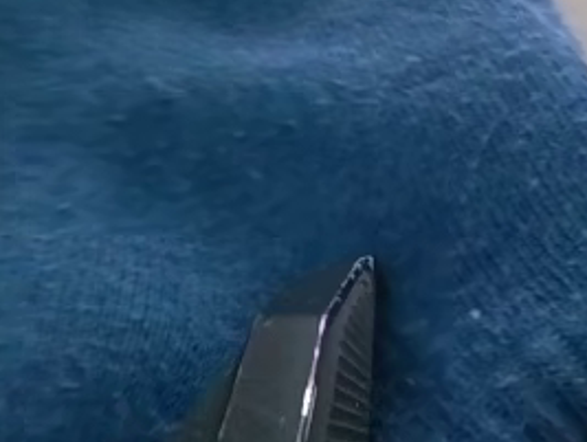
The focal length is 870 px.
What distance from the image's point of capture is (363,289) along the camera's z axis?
0.092m

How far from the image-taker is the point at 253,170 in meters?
0.114

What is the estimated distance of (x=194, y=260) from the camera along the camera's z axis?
0.361 ft

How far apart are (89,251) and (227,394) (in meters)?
0.045

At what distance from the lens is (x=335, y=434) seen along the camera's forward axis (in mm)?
73

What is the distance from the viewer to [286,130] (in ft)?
0.374

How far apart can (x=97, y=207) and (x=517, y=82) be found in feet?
0.184

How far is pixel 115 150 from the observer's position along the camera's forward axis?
0.122 metres

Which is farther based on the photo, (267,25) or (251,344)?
(267,25)

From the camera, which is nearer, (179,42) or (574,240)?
(574,240)

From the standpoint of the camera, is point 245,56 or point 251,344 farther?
point 245,56

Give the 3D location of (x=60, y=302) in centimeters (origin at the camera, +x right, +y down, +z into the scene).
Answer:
(-2.7, 0.9, 10.8)

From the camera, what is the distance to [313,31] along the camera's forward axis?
123 mm

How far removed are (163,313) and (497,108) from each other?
0.046 metres

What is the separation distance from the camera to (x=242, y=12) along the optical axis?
13.4 cm

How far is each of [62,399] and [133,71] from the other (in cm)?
5.0

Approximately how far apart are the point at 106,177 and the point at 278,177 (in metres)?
0.024

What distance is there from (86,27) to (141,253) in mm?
44

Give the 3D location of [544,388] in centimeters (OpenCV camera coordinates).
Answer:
(2.6, 1.7, 8.7)

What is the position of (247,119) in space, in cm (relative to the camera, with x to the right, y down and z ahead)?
(-0.6, -1.3, 11.7)

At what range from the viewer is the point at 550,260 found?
0.304ft
